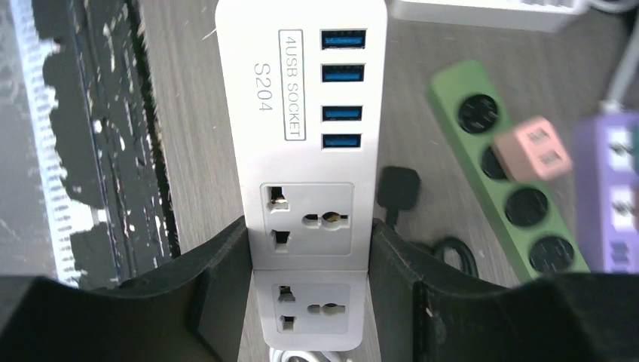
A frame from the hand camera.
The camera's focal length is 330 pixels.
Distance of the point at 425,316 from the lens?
Roughly 6.8 cm from the viewpoint.
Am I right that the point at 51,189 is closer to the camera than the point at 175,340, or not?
Nope.
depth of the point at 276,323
Depth: 15.3 cm.
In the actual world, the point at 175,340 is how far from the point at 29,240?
The distance is about 38.9 cm.
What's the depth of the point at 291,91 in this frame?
Close to 9.9 cm.
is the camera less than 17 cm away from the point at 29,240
Nope.
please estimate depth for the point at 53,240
Its depth is about 33.9 cm.
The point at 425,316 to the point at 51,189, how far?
They're about 40.8 cm apart.
